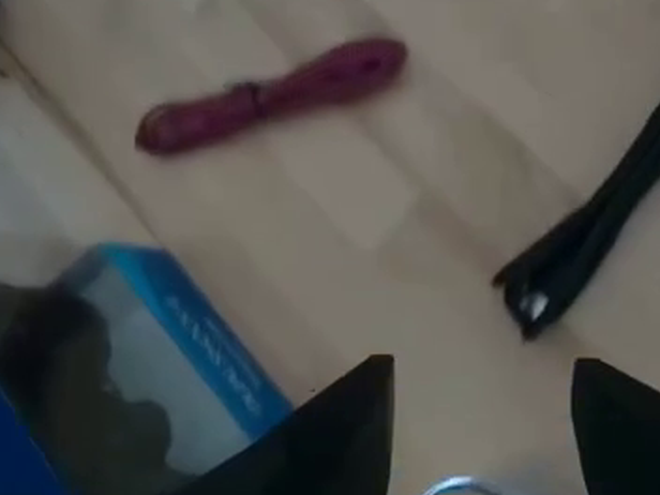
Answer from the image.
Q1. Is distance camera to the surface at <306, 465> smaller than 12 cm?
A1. yes

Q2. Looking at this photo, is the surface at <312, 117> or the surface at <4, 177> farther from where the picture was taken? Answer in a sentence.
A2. Checking the surface at <312, 117> against the surface at <4, 177>, the farther from the camera turns out to be the surface at <4, 177>.

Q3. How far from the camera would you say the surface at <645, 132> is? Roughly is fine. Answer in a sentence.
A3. The picture puts the surface at <645, 132> at a depth of 24 cm.

